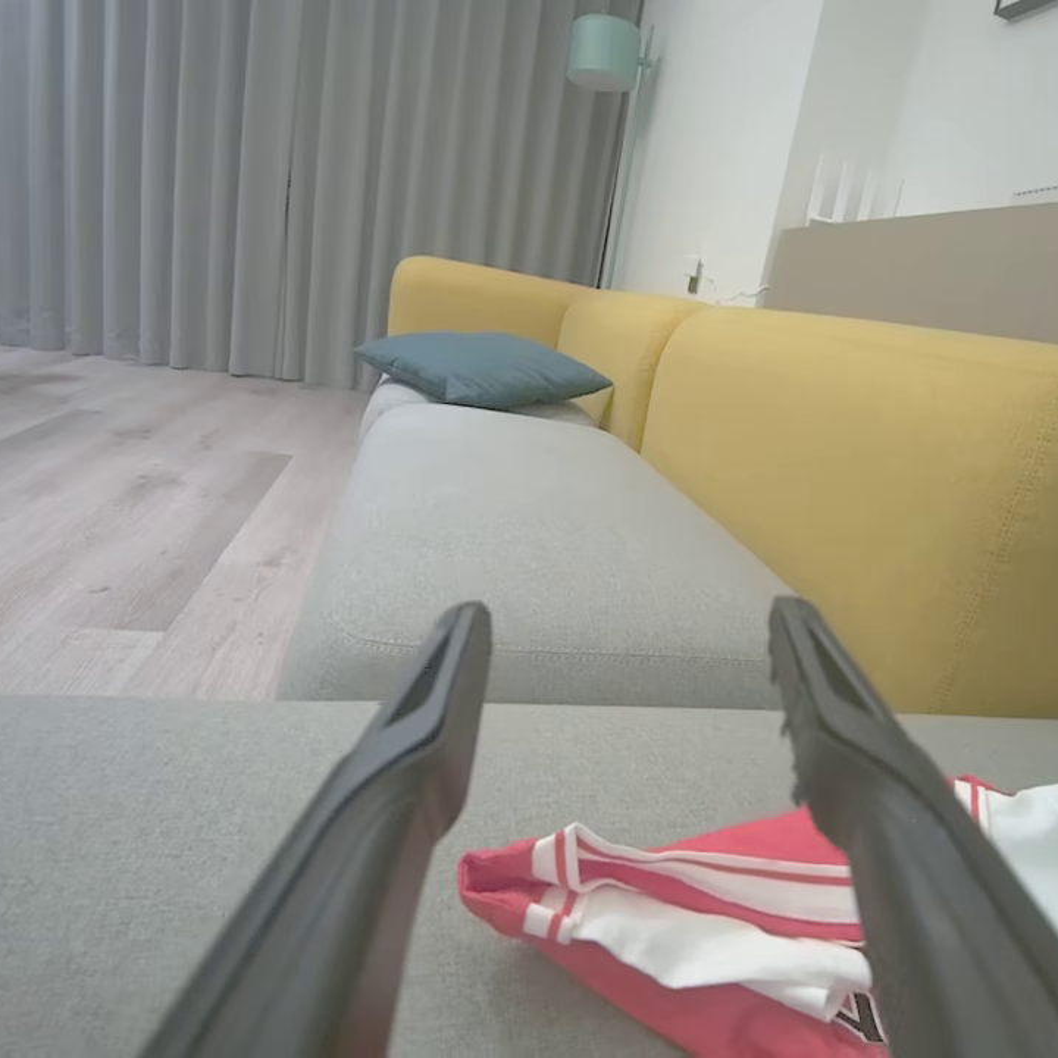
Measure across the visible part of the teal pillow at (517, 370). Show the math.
Real size ~ 52.8 cm
Endpoints: (379, 370), (594, 370)
Size in the image = 594 - 379 = 215 px
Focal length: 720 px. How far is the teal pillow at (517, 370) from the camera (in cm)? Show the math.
Depth = focal length * real size / size in the image = 720 * 52.8 / 215 = 176.8 cm
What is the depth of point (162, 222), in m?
3.058
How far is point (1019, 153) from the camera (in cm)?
140.3
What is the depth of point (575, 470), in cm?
115.1
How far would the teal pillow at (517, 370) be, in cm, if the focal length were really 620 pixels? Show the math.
Depth = focal length * real size / size in the image = 620 * 52.8 / 215 = 152.3 cm
